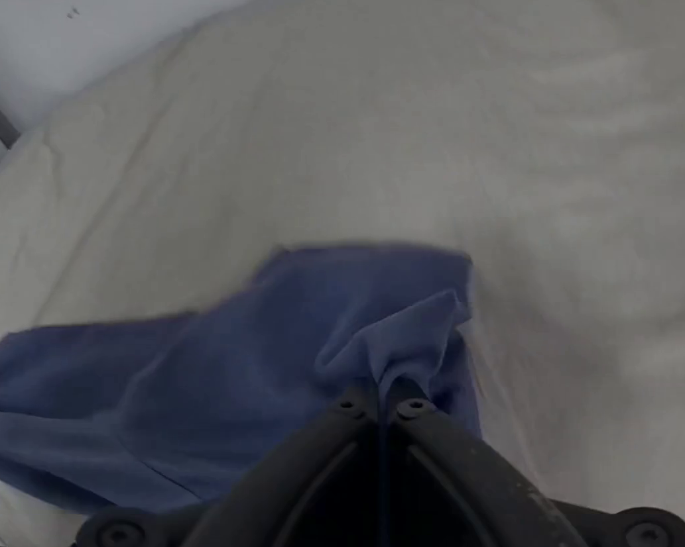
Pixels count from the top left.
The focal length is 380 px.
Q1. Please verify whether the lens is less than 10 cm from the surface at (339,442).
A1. Yes

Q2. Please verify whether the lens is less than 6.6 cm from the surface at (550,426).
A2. No

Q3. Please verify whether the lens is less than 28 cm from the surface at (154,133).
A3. No

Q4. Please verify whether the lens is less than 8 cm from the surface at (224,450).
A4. No

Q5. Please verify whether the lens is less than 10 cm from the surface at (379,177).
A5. No

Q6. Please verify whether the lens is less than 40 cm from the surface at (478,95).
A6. Yes

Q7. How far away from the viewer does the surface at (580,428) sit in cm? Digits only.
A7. 14.5

